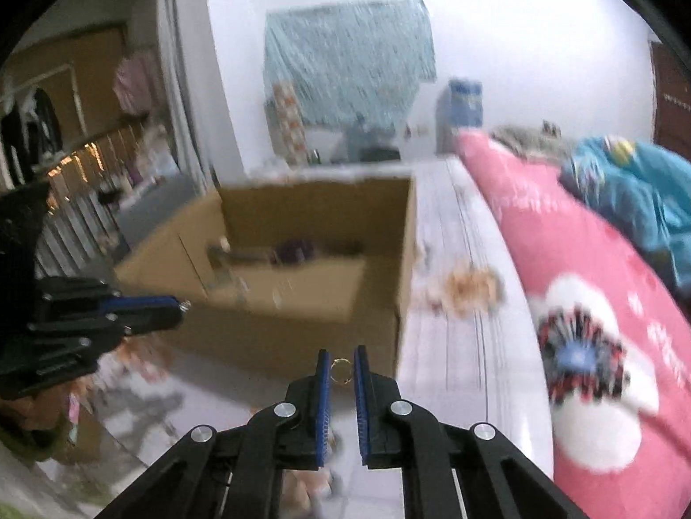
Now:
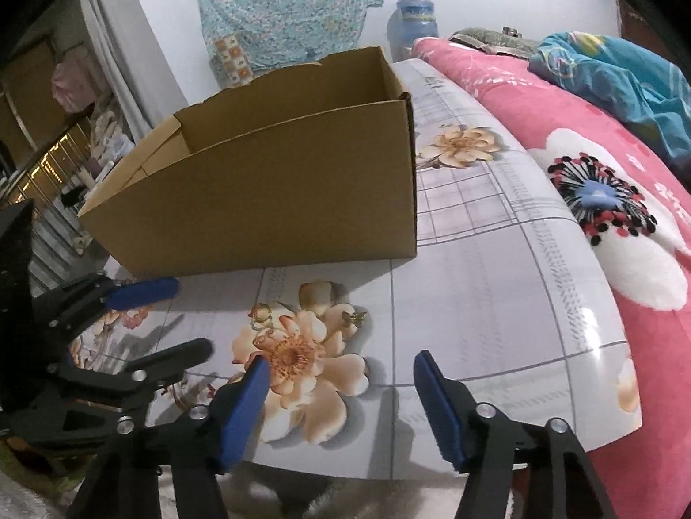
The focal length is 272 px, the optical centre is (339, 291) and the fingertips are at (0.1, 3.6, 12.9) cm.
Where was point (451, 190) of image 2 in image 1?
[441, 346]
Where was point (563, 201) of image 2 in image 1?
[540, 365]
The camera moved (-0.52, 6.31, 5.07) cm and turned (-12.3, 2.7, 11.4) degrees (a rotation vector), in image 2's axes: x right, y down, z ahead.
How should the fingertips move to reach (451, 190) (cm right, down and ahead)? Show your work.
In image 1: (441, 346)
Lens distortion: too large to triangulate
Depth by eye ≈ 20.5 cm
Right of the camera ≈ 9.5 cm
Down from the camera ≈ -8.5 cm
Offset = (right, down, depth) − fingertips = (9.5, -8.5, 20.5) − (0.1, 3.6, 12.9) = (9.4, -12.1, 7.6) cm
Would the fingertips close on that exact spot? no
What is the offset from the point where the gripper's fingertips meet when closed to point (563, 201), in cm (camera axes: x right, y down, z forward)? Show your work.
In image 1: (540, 365)
Lens distortion: too large to triangulate
Depth by eye ≈ 15.8 cm
Right of the camera ≈ 18.5 cm
Down from the camera ≈ -7.4 cm
Offset = (right, down, depth) − fingertips = (18.5, -7.4, 15.8) − (0.1, 3.6, 12.9) = (18.4, -11.0, 2.9) cm
Would the fingertips close on that exact spot? no
